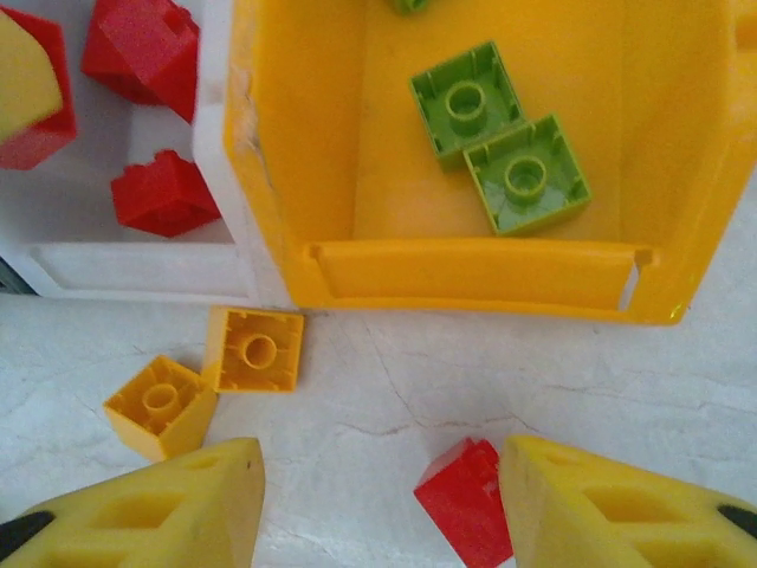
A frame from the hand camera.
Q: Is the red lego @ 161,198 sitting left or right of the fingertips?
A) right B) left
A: B
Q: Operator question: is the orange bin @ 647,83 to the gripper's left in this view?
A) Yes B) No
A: B
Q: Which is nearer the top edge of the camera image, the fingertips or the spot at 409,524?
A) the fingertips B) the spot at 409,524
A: A
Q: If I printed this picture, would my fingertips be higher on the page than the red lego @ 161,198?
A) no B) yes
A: A
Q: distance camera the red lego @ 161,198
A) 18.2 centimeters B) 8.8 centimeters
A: A
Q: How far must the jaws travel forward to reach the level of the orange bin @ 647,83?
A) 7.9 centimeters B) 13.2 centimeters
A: A
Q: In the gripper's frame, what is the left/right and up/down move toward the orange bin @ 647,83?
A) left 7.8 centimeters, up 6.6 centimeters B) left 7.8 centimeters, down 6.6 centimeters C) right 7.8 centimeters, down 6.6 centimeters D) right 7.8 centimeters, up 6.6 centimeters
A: D
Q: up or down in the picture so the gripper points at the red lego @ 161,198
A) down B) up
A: B
